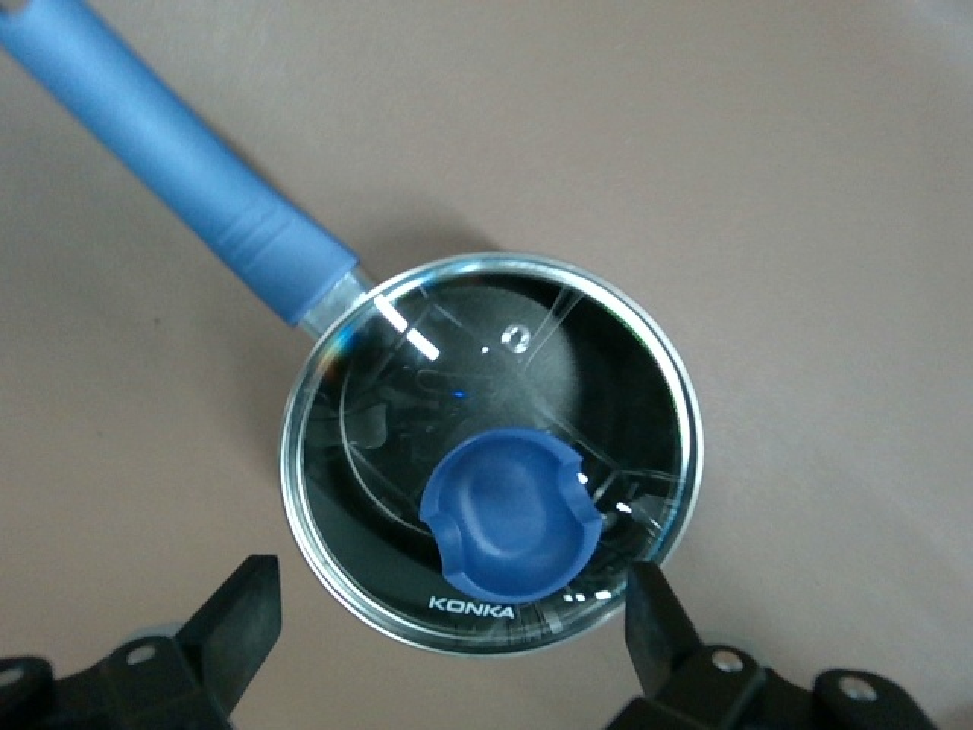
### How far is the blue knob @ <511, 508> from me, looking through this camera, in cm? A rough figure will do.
20 cm

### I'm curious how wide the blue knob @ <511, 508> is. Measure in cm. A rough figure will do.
5 cm

